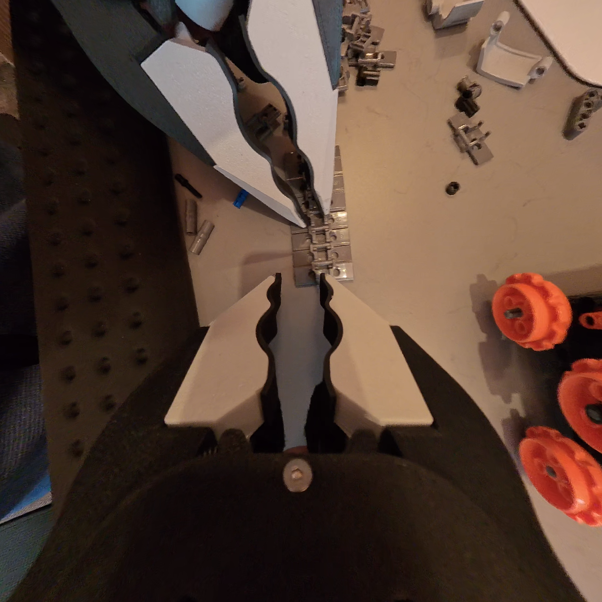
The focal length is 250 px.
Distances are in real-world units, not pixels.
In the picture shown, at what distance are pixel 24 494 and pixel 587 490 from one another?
0.346 m

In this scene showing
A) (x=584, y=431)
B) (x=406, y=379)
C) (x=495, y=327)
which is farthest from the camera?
(x=495, y=327)

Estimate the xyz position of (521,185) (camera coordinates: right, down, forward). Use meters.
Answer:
(0.144, -0.075, 0.165)

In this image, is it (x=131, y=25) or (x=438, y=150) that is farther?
(x=438, y=150)

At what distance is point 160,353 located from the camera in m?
0.149

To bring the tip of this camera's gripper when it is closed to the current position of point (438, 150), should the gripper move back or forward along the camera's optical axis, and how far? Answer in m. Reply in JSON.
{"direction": "forward", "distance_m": 0.020}

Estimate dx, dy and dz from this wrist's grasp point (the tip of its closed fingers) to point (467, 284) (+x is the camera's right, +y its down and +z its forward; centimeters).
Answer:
(10.5, 0.4, 0.7)

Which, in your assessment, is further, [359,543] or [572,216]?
[572,216]

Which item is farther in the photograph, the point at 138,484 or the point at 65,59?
the point at 65,59

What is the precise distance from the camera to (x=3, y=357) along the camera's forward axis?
0.496 feet

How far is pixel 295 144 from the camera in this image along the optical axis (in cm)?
12.0

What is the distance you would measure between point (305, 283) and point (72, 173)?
0.170 metres

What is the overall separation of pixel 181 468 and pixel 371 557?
0.037 m

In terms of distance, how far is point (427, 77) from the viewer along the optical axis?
17.9cm

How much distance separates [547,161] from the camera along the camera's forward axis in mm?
165

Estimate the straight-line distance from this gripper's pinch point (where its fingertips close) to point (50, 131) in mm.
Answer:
199

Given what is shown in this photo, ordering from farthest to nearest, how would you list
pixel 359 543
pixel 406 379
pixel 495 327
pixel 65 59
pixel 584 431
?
pixel 65 59 → pixel 495 327 → pixel 584 431 → pixel 406 379 → pixel 359 543

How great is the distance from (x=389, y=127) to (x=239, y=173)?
0.120 metres

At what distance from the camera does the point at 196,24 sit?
0.108 m

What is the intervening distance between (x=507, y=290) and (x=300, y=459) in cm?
14.8

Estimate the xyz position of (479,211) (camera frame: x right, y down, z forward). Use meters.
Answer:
(0.116, -0.058, 0.165)

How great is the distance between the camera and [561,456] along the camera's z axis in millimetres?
117

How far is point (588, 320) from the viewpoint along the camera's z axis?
0.402 feet

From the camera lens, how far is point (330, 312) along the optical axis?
102 millimetres

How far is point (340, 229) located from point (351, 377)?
0.119 metres

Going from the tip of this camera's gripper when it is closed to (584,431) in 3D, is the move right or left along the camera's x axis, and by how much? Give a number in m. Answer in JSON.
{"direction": "right", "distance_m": 0.117}

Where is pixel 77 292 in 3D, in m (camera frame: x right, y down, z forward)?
(-0.138, -0.005, 0.156)
